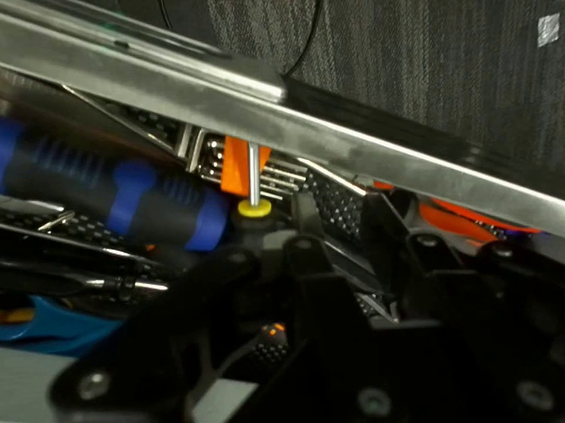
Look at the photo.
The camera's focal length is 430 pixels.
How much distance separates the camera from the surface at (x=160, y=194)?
About 17.6 cm.
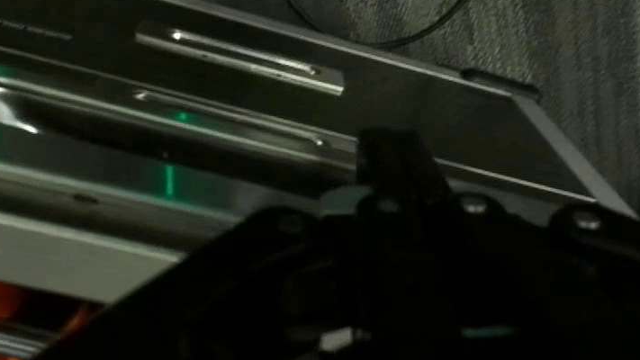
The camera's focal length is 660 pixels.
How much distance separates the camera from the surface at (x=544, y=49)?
About 104.6 cm.
